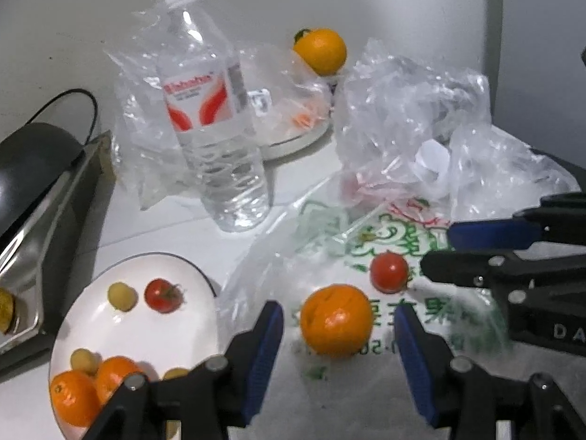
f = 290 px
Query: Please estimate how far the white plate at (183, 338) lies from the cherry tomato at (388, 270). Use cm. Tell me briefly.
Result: Approximately 15.5 cm.
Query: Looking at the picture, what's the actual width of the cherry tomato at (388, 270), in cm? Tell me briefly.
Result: Just about 2.7 cm.
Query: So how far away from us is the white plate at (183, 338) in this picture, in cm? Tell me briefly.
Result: 17.8 cm, roughly.
